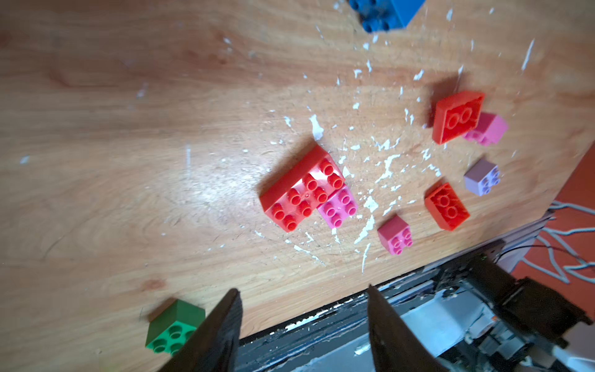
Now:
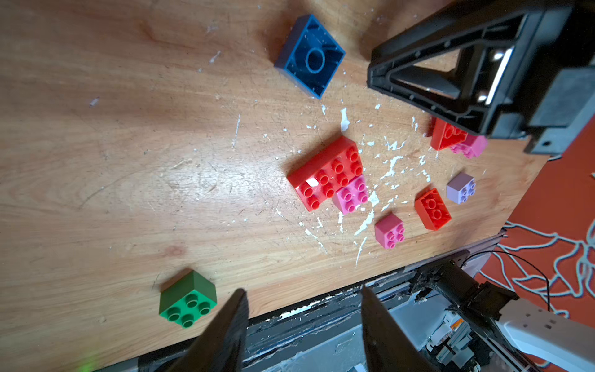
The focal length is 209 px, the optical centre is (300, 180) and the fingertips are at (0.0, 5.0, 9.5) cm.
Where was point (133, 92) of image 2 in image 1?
[62, 143]
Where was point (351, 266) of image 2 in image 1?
[356, 274]
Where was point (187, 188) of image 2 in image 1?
[150, 226]
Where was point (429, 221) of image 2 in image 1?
[442, 220]
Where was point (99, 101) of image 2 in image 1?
[29, 158]
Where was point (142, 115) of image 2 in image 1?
[79, 164]
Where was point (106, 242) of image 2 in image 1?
[80, 286]
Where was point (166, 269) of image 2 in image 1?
[149, 301]
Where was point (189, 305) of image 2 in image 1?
[173, 337]
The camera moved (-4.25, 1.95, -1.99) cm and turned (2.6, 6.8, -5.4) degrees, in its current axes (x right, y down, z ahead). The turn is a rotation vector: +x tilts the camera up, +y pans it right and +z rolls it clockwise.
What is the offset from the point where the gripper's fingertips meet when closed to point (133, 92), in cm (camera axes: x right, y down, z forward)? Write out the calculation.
In image 1: (62, 143)
Lens distortion: small
Without the rotation = (62, 143) rotated by (-2.6, -6.8, 5.4) degrees = (4, 121)
Shift in x = 4 - 133 = -129 px
Pixels from centre = 4 - 300 = -296 px
Depth = (focal length * move right - pixels from centre * move ahead) / shift = (209 * (-4.25) - (-296) * (-1.99)) / (-129) = (-888.25 - 589.04) / (-129) = -1477.29 / (-129) = 11.5 cm
Right of the camera ~ -9.3 cm
Down from the camera ~ -4.5 cm
From the fingertips = (right, down, depth) - fingertips = (-9.3, -4.5, 11.5) - (0.0, 5.0, 9.5) = (-9.3, -9.5, 2.0) cm
Would the fingertips close on that exact spot? no
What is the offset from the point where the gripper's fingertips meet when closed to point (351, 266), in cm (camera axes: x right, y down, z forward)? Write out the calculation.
In image 1: (356, 274)
Lens distortion: small
Without the rotation = (356, 274) rotated by (-2.6, -6.8, 5.4) degrees = (322, 287)
Shift in x = 322 - 351 = -29 px
Pixels from centre = 322 - 300 = 22 px
Depth = (focal length * move right - pixels from centre * move ahead) / shift = (209 * (-4.25) - 22 * (-1.99)) / (-29) = (-888.25 - (-43.78)) / (-29) = -844.47 / (-29) = 29.1 cm
Right of the camera ~ 7.0 cm
Down from the camera ~ 11.3 cm
From the fingertips = (right, down, depth) - fingertips = (7.0, 11.3, 29.1) - (0.0, 5.0, 9.5) = (7.0, 6.3, 19.6) cm
Would the fingertips close on that exact spot? no
